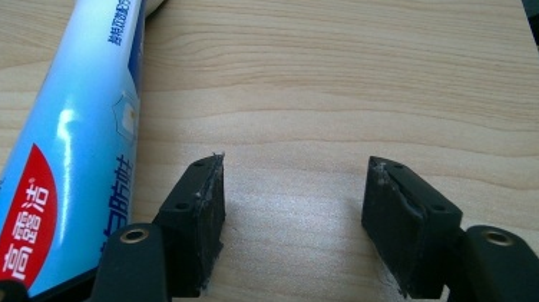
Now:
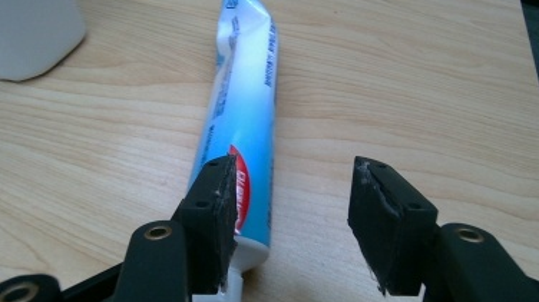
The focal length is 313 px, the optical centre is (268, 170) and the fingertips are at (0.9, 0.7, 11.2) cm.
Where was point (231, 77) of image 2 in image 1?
[64, 39]
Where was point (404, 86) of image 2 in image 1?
[347, 28]
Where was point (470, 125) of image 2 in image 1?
[437, 68]
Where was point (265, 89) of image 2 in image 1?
[112, 49]
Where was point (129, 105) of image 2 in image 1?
out of view
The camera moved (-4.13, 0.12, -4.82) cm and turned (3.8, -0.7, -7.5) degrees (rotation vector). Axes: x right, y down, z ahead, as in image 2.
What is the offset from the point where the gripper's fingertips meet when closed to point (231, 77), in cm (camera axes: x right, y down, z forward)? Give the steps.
In image 1: (64, 39)
Lens distortion: small
Corrected for the turn = (64, 39) rotated by (-3.8, 0.7, 7.5) degrees = (92, 39)
Disparity in x = 92 - 231 = -139 px
Pixels from centre = 92 - 268 = -176 px
Depth = (focal length · move right - pixels from centre · move ahead) / disparity = (313 · (-4.13) - (-176) · (-4.82)) / (-139) = (-1292.69 - 848.32) / (-139) = -2141.01 / (-139) = 15.4 cm
Right of the camera = (x - centre x) · depth / focal length = (231 - 268) · 15.4 / 313 = -1.8 cm
Down from the camera = (y - centre y) · depth / focal length = (77 - 170) · 15.4 / 313 = -4.6 cm
From the fingertips = (right, down, depth) - fingertips = (-1.8, -4.6, 15.4) - (0.9, 0.7, 11.2) = (-2.7, -5.3, 4.2) cm
Is that point where the fingertips would close? no
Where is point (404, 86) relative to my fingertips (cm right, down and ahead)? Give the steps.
In image 1: (347, 28)
Lens distortion: small
Corrected for the turn = (347, 28) rotated by (-3.8, 0.7, 7.5) degrees = (365, 63)
Disparity in x = 365 - 404 = -39 px
Pixels from centre = 365 - 268 = 97 px
Depth = (focal length · move right - pixels from centre · move ahead) / disparity = (313 · (-4.13) - 97 · (-4.82)) / (-39) = (-1292.69 - (-467.54)) / (-39) = -825.15 / (-39) = 21.2 cm
Right of the camera = (x - centre x) · depth / focal length = (404 - 268) · 21.2 / 313 = 9.2 cm
Down from the camera = (y - centre y) · depth / focal length = (86 - 170) · 21.2 / 313 = -5.7 cm
From the fingertips = (right, down, depth) - fingertips = (9.2, -5.7, 21.2) - (0.9, 0.7, 11.2) = (8.3, -6.4, 10.0) cm
Is that point where the fingertips would close? no
